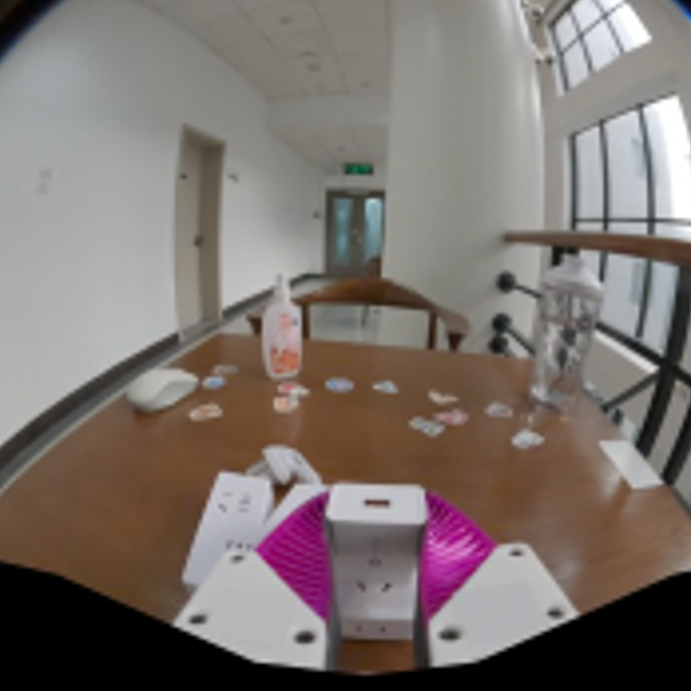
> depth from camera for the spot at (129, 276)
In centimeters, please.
~220.0 cm.
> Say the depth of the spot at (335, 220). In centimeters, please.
~696.6 cm.
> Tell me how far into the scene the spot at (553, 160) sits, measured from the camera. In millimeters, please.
~4709 mm.
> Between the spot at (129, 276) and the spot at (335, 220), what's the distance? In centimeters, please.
~538.8 cm.
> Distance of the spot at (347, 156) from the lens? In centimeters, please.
~599.5 cm.
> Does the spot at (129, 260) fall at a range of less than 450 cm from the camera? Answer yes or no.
Yes.
